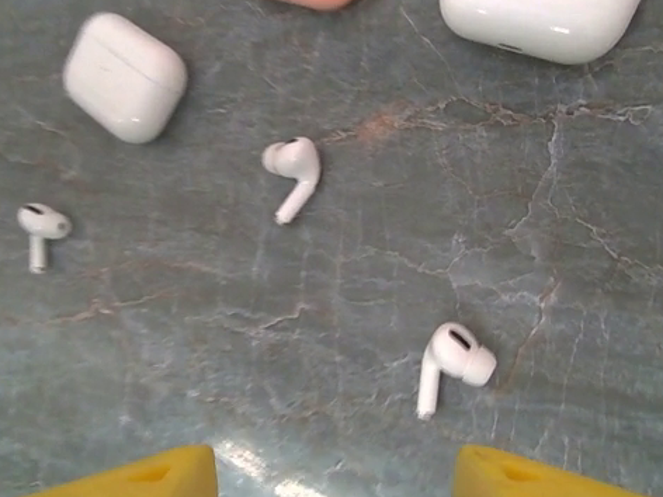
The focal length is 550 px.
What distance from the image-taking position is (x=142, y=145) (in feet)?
0.820

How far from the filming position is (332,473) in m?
0.197

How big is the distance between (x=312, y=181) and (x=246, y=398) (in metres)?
0.088

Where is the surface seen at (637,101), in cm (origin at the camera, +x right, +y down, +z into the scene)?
(9.4, -4.5, 16.9)

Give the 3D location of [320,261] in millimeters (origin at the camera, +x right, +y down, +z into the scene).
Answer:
(-4, 5, 207)

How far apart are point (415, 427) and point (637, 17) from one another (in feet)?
0.491

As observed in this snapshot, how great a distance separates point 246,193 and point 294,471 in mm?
110

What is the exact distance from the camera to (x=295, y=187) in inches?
8.45

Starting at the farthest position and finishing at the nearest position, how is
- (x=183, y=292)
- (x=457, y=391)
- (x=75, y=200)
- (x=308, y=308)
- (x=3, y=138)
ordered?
(x=3, y=138) → (x=75, y=200) → (x=183, y=292) → (x=308, y=308) → (x=457, y=391)

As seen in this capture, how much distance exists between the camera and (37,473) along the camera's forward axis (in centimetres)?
25.8

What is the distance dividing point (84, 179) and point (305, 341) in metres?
0.140

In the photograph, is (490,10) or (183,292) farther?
(183,292)

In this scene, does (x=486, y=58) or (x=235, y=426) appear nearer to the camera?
(x=486, y=58)

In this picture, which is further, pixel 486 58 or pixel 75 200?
pixel 75 200

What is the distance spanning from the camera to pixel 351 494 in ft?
0.633

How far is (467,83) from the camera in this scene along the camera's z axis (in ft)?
0.627

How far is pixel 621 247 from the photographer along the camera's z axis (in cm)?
16.6

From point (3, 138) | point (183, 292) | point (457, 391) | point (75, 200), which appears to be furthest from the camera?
point (3, 138)

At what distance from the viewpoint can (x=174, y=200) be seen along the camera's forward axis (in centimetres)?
23.9

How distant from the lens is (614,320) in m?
0.165

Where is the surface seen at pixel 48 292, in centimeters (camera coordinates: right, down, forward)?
(-13.8, 2.2, 26.6)

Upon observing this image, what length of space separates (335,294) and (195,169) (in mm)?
85

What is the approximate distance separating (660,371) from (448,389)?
6.3 centimetres
